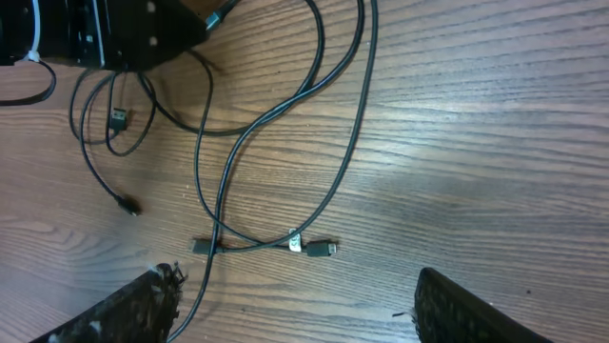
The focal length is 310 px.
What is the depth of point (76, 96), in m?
0.391
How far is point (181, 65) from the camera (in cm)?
31.9
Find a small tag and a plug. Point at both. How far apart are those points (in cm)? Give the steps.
Small tag: at (295, 241), depth ~ 27.7 cm
Plug: at (320, 249), depth ~ 26.3 cm
Offset in the image plane ~ 2.2 cm
Depth offset = 27.7 - 26.3 = 1.4 cm
Straight-line distance = sqrt(offset in the image plane**2 + depth offset**2) = sqrt(2.2**2 + 1.4**2) = 2.6 cm
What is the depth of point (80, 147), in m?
0.395
